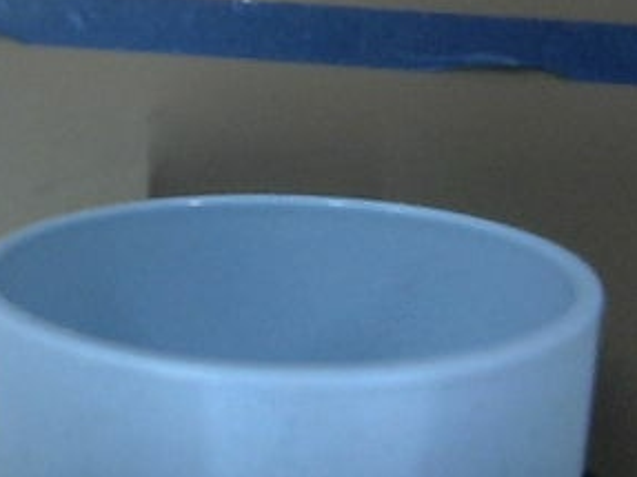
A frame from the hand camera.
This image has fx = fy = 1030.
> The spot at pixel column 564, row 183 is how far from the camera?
17.6 cm.
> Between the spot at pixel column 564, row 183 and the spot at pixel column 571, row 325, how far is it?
4.4 cm.
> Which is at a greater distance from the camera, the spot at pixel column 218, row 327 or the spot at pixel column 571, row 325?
The spot at pixel column 218, row 327.
